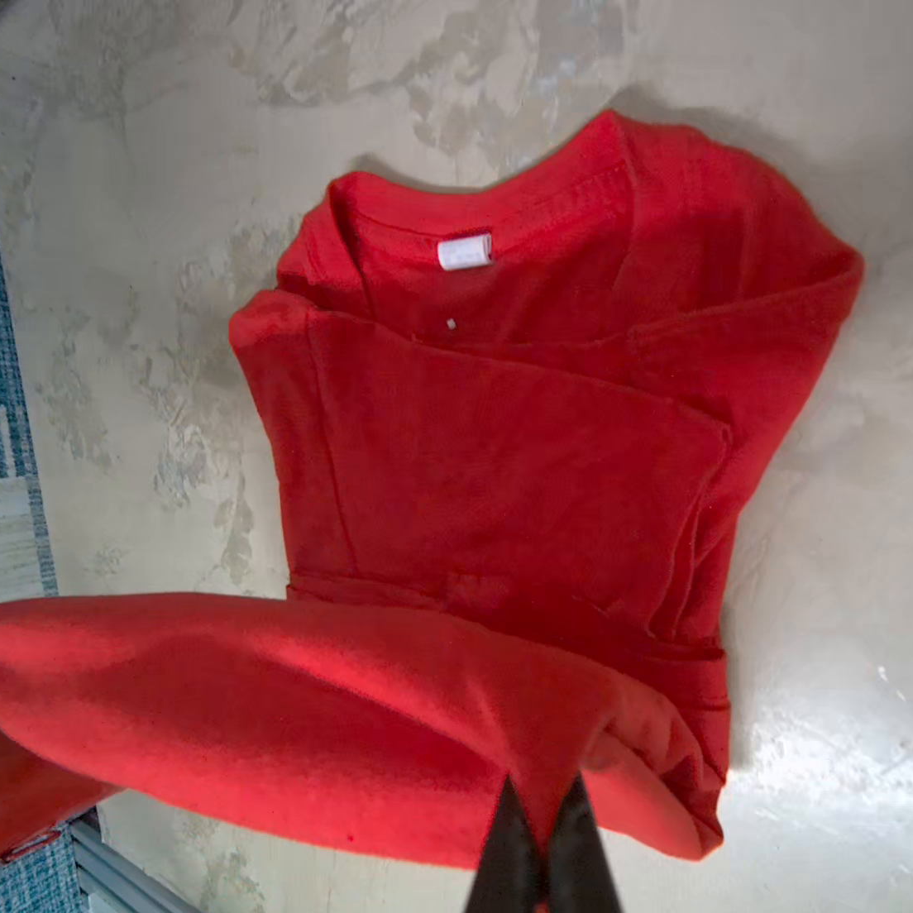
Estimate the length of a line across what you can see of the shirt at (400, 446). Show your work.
Real span ~ 22.6 cm
Opposite edges: (303, 839), (463, 194)
Apparent span = sqrt((463 - 303)**2 + (839 - 194)**2) = 665 px
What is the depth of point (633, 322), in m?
0.202
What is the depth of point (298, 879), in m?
0.393
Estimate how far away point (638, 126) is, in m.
0.199
